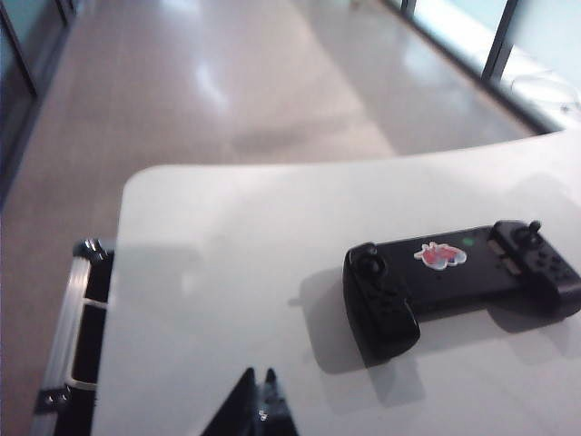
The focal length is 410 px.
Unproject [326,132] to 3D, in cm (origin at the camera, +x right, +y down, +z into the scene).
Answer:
(13.1, -40.6, 192.6)

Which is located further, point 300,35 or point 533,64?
point 300,35

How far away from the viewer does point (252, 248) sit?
0.45m

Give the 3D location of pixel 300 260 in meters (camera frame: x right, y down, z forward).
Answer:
(0.002, 0.044, 0.436)

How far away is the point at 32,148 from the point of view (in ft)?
5.69

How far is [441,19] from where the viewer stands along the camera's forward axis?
2.69 meters

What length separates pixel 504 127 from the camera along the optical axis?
2.01 meters

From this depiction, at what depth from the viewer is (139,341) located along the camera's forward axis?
361 millimetres

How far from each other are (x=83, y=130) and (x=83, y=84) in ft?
1.45

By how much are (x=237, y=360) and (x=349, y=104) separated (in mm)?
1927

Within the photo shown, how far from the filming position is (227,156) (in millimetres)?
1758

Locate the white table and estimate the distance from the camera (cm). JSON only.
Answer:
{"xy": [227, 292], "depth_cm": 40.3}

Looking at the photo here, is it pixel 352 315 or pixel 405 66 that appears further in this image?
pixel 405 66

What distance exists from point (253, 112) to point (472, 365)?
72.01 inches

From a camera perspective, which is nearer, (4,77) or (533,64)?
(4,77)

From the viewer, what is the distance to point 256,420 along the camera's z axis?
0.09 metres

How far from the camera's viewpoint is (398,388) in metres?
0.34

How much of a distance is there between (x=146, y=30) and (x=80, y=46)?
42.9cm
